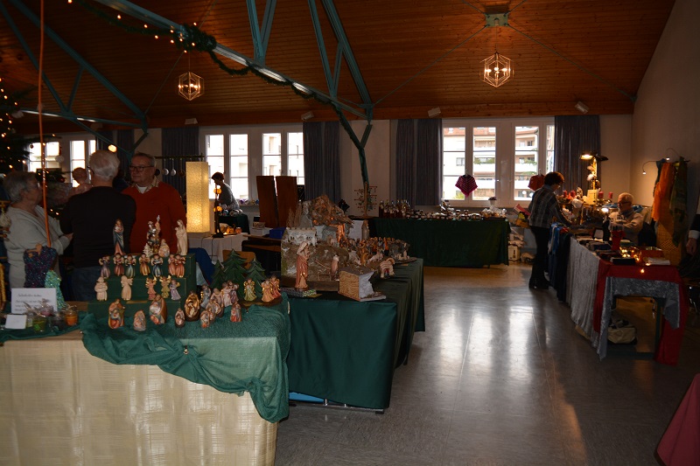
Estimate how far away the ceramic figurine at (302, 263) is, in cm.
345.0
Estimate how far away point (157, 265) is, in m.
2.993
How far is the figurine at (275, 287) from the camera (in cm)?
318.0
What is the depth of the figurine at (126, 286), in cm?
292.0
